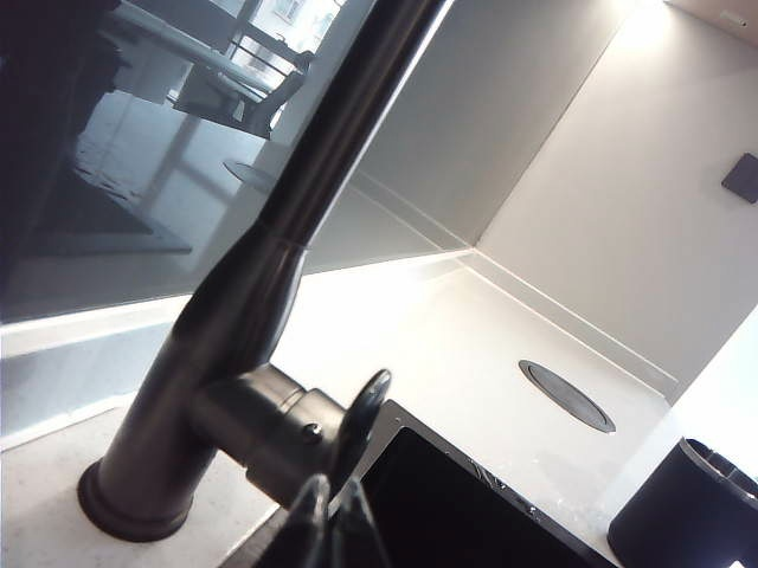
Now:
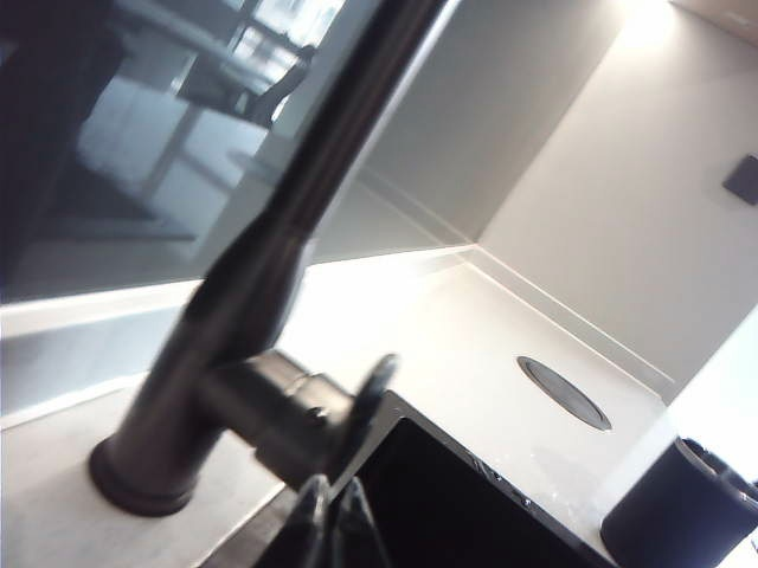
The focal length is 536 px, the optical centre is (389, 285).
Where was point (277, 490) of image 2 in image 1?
[273, 509]
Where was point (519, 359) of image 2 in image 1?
[520, 363]
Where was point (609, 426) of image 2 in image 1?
[613, 428]
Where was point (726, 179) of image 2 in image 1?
[725, 178]
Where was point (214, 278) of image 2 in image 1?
[204, 295]
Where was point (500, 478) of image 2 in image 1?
[504, 486]
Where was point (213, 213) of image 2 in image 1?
[207, 225]
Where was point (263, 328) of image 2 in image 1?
[256, 344]
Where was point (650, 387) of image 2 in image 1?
[653, 387]
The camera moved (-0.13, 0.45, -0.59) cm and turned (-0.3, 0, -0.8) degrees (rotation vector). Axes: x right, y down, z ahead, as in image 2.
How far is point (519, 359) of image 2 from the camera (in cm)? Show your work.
In image 1: (520, 363)
Lens distortion: small
With the camera's turn undone = (520, 363) rotated by (0.3, 0, 0.8) degrees = (519, 362)
Shift in y = 362 − 359 = 3 px, too small to triangulate
Depth ≈ 85.3 cm
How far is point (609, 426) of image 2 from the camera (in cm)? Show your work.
In image 1: (613, 428)
Lens distortion: small
With the camera's turn undone = (613, 428) rotated by (0.3, 0, 0.8) degrees = (611, 428)
Shift in x = 611 − 609 = 2 px, too small to triangulate
Depth ≈ 80.6 cm
